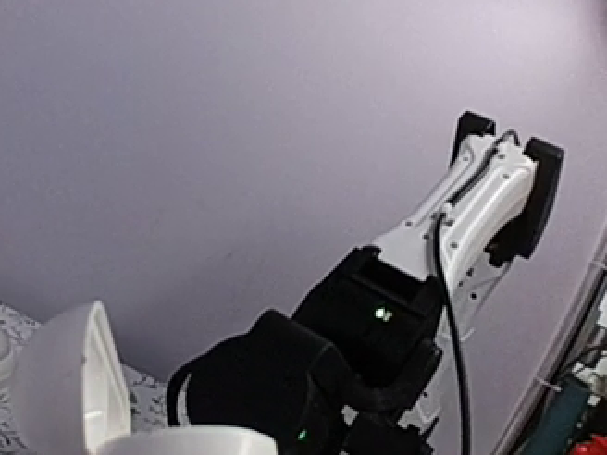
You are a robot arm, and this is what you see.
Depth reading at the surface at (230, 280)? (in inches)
33.2
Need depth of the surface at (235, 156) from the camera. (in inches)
32.5
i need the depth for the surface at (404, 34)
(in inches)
32.1
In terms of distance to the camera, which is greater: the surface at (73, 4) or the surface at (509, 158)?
surface at (73, 4)
